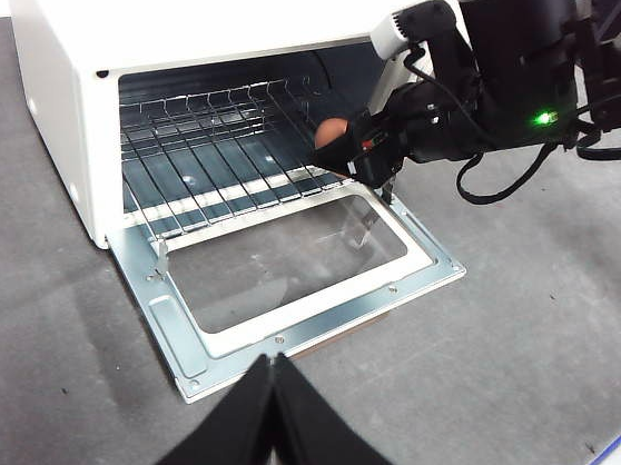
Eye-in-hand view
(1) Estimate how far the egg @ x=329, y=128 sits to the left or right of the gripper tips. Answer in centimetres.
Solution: Right 5.0cm.
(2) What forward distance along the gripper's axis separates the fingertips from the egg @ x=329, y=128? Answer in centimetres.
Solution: 36.3cm.
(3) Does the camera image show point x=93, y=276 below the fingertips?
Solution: No.
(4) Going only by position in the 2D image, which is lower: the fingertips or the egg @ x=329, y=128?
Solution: The fingertips.
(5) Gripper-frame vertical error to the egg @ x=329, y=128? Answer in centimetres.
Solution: Up 1.0cm.
